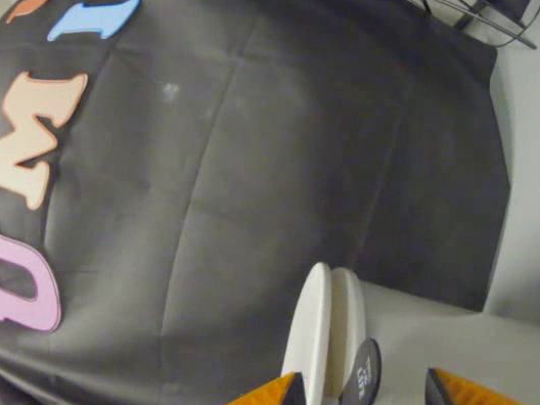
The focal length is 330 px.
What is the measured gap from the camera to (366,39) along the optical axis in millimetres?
546

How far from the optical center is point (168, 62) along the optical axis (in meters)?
0.60

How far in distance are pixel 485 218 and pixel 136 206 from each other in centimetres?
66.1

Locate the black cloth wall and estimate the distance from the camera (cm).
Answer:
(278, 160), 56.0 cm

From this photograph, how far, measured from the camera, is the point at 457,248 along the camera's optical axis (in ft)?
1.68

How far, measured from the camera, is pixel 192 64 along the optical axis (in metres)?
0.59

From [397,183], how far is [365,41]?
0.33 metres

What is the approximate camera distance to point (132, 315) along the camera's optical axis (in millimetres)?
621

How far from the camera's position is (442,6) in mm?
564

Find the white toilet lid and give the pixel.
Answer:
(312, 334)

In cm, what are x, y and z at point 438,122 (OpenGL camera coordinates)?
(29.4, 17.6, -52.8)

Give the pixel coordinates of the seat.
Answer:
[350, 315]

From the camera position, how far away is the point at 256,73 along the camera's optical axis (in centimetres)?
56.4

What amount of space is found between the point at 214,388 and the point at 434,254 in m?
0.56

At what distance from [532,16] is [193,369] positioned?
1131 mm

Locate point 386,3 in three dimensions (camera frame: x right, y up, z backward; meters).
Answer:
(0.203, 0.506, -0.558)

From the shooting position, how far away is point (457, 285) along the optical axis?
19.99 inches
